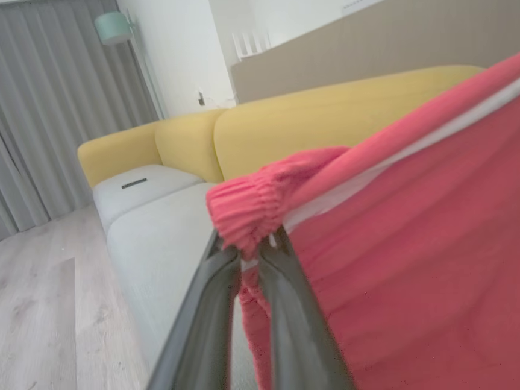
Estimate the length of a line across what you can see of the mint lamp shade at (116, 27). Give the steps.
Actual size ≈ 32.1 cm
Edge pixels: (97, 32), (132, 23)
Size in pixels = √((132 − 97)² + (32 − 23)²) = 36 px
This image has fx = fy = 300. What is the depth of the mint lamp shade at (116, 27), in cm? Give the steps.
Distance = focal length × actual size ÷ size in pixels = 300 × 32.1 ÷ 36 = 267.5 cm
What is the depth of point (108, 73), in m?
3.126
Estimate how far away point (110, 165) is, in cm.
244.2
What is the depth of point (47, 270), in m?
1.835
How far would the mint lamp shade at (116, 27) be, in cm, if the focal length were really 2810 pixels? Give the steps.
Distance = focal length × actual size ÷ size in pixels = 2810 × 32.1 ÷ 36 = 2505.6 cm
